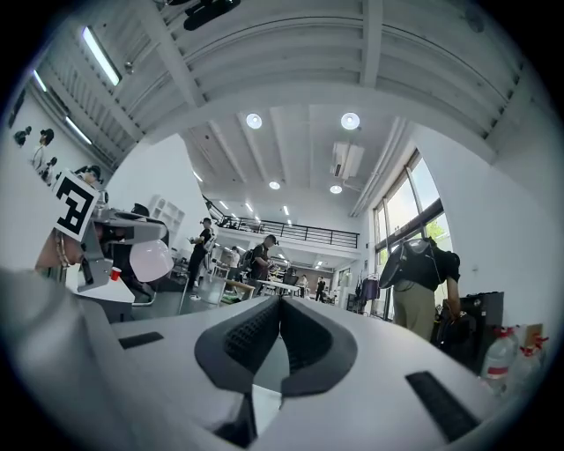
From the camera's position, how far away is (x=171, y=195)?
2.915m

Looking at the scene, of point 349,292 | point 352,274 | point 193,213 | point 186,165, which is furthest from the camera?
point 352,274

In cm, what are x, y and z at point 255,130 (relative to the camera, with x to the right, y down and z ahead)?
(-113.0, -400.2, 470.0)

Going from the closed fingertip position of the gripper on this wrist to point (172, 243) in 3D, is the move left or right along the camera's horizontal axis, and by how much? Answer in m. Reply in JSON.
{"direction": "left", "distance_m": 3.069}

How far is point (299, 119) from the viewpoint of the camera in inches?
156.62

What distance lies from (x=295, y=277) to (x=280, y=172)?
5243 mm

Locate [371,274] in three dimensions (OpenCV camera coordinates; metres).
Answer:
(3.293, 1.732, 4.235)

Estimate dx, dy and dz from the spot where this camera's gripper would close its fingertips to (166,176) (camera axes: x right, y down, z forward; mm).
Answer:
(-2991, -1383, 2567)

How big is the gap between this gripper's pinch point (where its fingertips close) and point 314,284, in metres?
7.724

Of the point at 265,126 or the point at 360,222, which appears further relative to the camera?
the point at 360,222

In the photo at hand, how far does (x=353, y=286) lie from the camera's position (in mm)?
5502

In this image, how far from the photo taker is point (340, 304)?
5493 millimetres

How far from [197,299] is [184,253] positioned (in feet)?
6.519

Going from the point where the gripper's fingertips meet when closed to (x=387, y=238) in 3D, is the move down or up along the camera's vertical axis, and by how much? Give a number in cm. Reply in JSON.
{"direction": "down", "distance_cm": 32.1}

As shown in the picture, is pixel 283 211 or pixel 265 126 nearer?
pixel 265 126

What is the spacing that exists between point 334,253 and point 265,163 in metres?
5.576

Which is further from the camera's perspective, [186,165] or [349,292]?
[349,292]

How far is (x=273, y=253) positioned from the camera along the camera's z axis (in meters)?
7.539

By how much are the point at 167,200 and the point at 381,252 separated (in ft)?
24.274

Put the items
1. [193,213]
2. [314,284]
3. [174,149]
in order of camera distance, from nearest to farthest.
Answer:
[174,149], [193,213], [314,284]

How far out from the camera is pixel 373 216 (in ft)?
17.925

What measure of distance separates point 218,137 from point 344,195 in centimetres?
671.5

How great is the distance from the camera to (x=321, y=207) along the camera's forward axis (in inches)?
278.04

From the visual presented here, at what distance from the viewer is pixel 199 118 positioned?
124.9cm

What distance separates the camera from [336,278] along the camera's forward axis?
6.698 meters

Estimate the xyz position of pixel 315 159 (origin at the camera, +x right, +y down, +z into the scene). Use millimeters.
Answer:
(1458, -2969, 5334)

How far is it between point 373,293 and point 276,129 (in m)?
6.854
